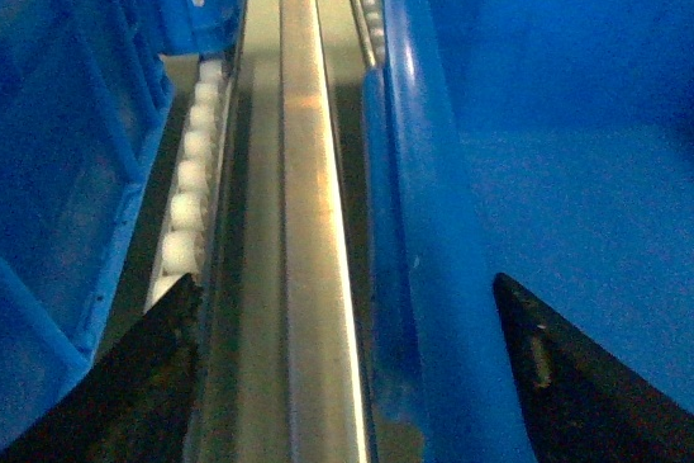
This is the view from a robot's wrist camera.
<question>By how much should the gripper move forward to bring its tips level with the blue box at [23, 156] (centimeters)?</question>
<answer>~12.9 centimeters</answer>
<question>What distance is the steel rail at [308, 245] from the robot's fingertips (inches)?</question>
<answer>~8.1 inches</answer>
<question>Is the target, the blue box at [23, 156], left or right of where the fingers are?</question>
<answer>left</answer>
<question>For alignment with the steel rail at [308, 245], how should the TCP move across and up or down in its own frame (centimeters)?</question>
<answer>0.3 centimeters left; 11.8 centimeters down</answer>
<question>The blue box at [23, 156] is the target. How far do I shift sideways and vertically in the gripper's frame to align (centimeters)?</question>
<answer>13.3 centimeters left; 3.7 centimeters down</answer>
